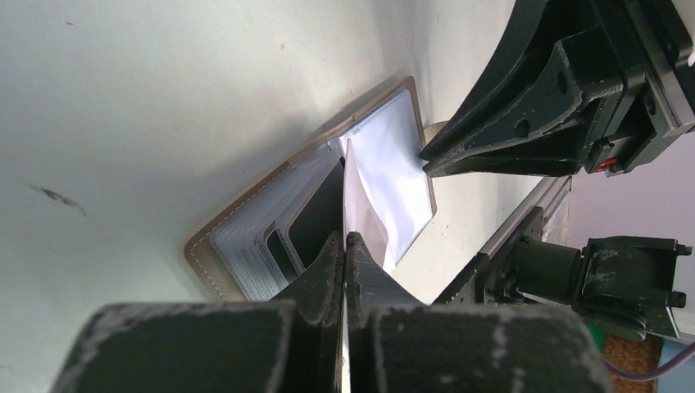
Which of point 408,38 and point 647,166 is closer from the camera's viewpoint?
point 408,38

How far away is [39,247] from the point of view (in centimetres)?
9.7

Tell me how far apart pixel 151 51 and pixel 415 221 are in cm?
17.2

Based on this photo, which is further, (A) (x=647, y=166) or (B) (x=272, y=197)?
(A) (x=647, y=166)

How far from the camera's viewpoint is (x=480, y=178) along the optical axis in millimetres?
323

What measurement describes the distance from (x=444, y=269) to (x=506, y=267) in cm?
12.5

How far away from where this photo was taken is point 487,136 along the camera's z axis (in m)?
0.16

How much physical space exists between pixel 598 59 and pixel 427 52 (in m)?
0.14

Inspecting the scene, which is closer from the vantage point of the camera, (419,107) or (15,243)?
(15,243)

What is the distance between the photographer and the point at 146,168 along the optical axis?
115 millimetres

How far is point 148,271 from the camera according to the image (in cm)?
11.9

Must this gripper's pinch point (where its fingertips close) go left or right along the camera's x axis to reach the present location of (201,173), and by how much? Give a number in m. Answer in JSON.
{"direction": "left", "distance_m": 0.053}

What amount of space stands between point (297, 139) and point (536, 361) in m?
0.14

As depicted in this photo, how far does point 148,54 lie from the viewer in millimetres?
110

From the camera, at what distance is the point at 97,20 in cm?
10.0

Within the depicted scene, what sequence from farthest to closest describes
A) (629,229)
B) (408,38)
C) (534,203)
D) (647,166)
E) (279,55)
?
1. (629,229)
2. (647,166)
3. (534,203)
4. (408,38)
5. (279,55)

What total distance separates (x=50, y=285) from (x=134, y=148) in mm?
46

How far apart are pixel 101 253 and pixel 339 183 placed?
88 mm

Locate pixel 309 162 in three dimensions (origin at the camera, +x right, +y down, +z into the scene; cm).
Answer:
(-1.8, -1.6, 15.7)

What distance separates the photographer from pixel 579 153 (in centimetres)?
16.0

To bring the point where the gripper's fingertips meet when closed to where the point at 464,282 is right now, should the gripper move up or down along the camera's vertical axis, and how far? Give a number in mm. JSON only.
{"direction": "down", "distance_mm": 60}

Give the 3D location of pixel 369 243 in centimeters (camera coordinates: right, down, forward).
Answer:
(1.0, 2.3, 17.6)

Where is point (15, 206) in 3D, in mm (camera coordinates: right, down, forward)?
(-88, 2, 92)

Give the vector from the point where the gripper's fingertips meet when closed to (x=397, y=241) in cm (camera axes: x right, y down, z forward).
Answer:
(3.1, 0.9, 6.7)

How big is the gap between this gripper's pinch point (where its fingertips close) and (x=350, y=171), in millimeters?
32

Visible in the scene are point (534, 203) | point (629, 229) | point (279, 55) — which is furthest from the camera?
point (629, 229)

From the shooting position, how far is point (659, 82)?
0.10 meters
